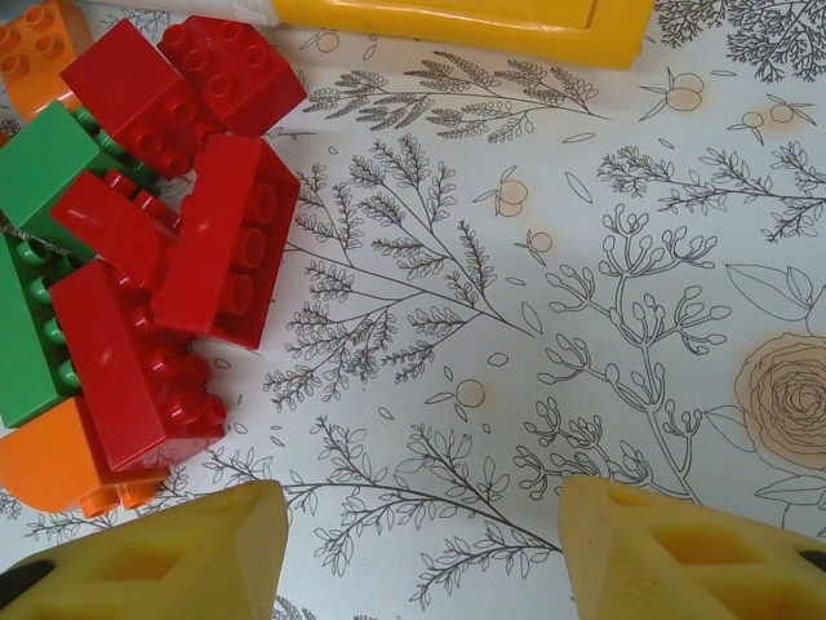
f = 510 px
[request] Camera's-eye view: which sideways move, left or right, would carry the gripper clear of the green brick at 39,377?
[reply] Right.
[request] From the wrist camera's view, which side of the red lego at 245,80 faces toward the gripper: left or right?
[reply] Right.
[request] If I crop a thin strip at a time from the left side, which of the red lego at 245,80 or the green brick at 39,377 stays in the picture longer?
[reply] The red lego.
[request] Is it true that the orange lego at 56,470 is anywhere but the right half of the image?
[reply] Yes.
